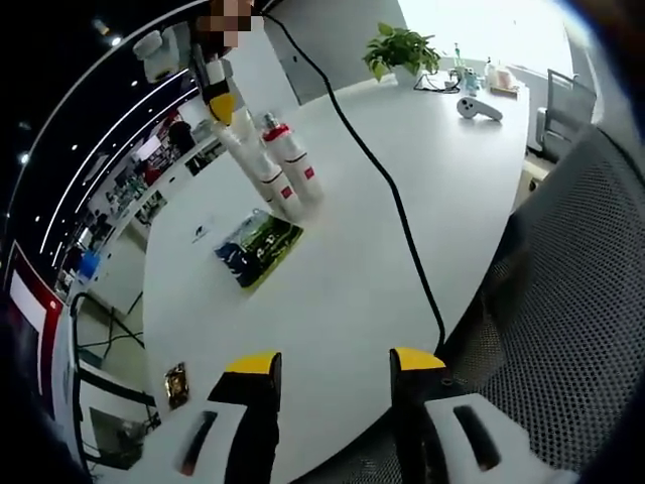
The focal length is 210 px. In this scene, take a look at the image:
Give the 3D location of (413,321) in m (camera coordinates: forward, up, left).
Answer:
(0.180, -0.061, -0.075)

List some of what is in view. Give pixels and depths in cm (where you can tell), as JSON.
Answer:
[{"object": "grey mesh chair", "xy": [574, 303]}, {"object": "black cable", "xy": [401, 214]}, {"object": "desk", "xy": [353, 272], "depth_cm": 23.4}]

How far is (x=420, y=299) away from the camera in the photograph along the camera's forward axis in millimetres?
190

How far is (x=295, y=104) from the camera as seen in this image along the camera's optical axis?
2.361 metres

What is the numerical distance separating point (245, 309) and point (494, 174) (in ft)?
1.379

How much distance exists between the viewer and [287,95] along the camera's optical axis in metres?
2.213

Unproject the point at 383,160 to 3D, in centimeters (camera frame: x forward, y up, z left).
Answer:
(35.4, 17.2, -9.3)

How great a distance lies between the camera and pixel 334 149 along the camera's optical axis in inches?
17.56

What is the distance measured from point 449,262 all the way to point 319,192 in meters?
0.223

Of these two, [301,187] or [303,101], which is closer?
[301,187]

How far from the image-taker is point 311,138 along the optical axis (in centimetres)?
54.5

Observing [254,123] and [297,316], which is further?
[254,123]

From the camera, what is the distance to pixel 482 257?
189mm

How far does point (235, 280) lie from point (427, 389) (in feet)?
0.945

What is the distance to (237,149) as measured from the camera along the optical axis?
245 mm

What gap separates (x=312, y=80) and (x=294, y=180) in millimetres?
3340

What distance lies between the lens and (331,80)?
2.286 meters

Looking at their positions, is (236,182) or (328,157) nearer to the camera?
(328,157)
